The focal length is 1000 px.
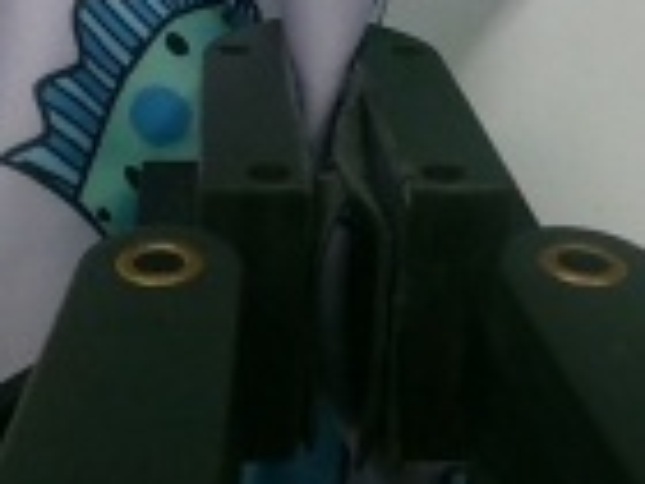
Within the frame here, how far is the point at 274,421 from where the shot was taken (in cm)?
8.4

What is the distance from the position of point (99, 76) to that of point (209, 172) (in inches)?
0.96

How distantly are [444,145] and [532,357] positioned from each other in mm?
22

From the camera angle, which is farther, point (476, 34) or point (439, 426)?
point (476, 34)

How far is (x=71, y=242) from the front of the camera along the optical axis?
0.095m

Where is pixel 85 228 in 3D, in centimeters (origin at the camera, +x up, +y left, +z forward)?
(0.1, 2.3, 9.5)

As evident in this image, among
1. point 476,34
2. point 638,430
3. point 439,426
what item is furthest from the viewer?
point 476,34

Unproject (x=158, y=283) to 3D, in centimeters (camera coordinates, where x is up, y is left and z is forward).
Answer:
(-0.3, 1.2, 7.2)

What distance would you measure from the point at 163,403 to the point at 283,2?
0.177ft

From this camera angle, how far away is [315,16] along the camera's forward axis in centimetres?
10.1

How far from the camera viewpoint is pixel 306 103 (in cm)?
10.1

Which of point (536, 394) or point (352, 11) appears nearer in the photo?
point (536, 394)

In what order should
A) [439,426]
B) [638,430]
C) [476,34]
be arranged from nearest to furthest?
[638,430] < [439,426] < [476,34]

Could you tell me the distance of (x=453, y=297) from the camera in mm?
81

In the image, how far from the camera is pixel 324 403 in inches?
3.55

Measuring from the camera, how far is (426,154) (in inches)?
3.27

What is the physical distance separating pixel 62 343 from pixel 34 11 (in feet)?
0.152

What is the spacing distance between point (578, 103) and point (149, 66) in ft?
0.154

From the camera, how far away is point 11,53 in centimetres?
9.8

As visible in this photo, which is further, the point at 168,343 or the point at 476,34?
the point at 476,34

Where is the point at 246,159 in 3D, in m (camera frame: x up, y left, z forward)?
(0.007, 0.006, 0.083)

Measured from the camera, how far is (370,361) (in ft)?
0.283

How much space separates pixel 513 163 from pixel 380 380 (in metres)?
0.035
